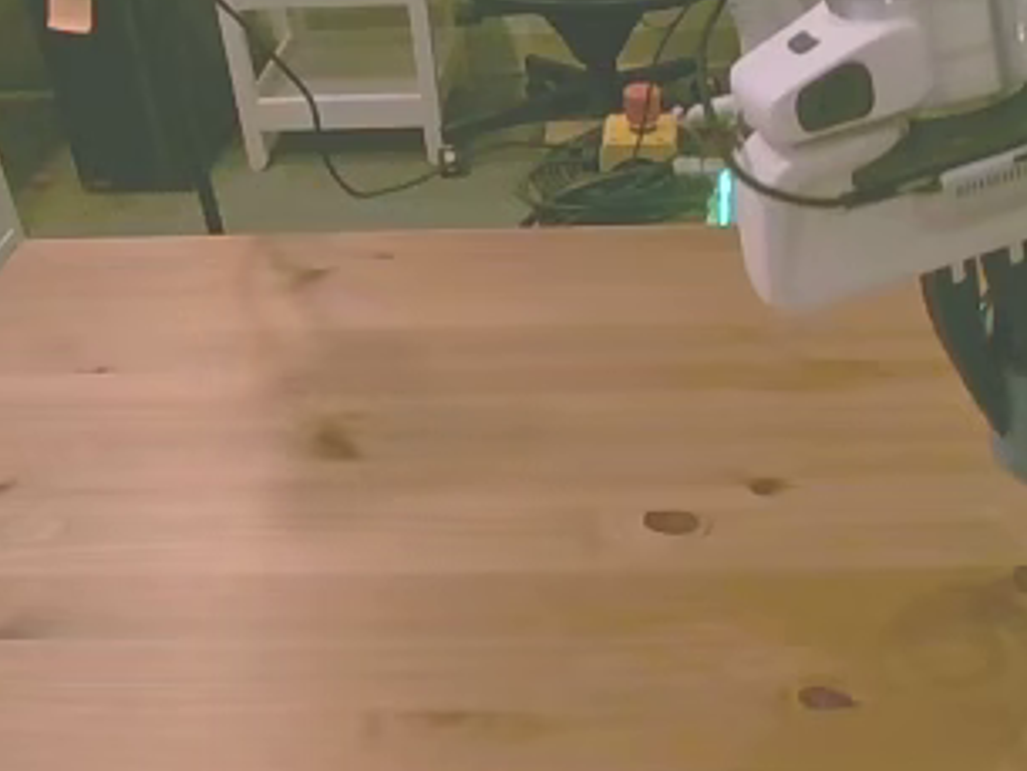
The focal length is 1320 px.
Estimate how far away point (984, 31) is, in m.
0.506
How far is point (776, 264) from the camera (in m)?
0.553
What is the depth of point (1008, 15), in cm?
50.6
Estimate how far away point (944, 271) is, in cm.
58.0
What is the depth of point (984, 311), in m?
0.592
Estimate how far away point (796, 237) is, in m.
0.552
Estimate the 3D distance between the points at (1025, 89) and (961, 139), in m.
0.032
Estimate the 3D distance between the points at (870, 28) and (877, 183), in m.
0.068
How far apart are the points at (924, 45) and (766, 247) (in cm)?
10.2
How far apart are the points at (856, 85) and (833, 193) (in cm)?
5.3
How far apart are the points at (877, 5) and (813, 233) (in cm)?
9.7
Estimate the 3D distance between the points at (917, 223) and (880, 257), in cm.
2.1
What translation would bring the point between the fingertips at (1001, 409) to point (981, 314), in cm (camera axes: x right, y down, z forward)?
-2.0, -4.5, -3.6
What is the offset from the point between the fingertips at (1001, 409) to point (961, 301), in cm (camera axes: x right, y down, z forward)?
-3.0, -5.0, -4.0
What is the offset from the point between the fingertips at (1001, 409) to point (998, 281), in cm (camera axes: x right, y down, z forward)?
-1.4, -5.9, -4.1
